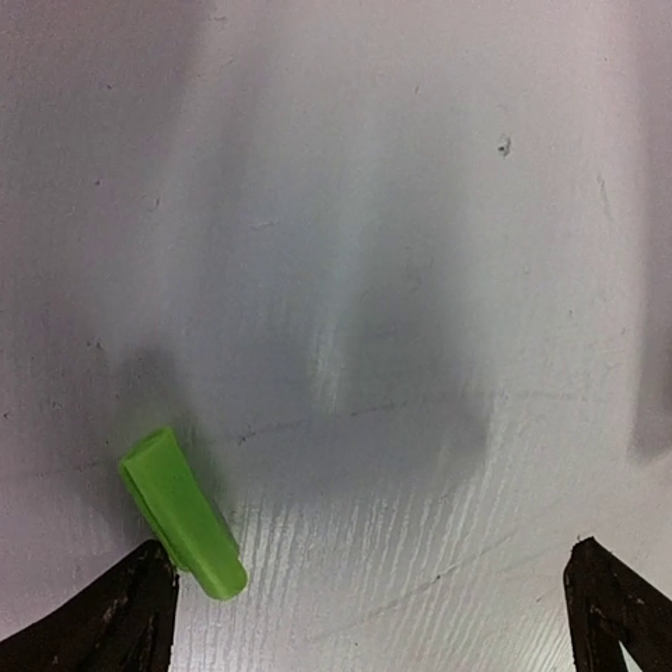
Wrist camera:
Left of the end effector or right of it, where's the green cap at pixel x=179, y=511? -> left
